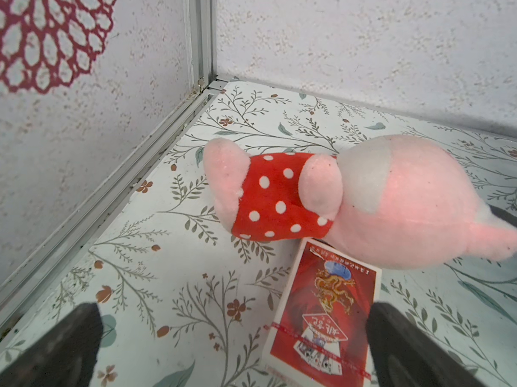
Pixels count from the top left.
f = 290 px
**In a left-to-right mirrored copy of this picture, which half holds the pink plush toy: right or left?**
left

**If the pink plush toy slid straight away from the gripper, which way would it move across this image, right or left?**
right

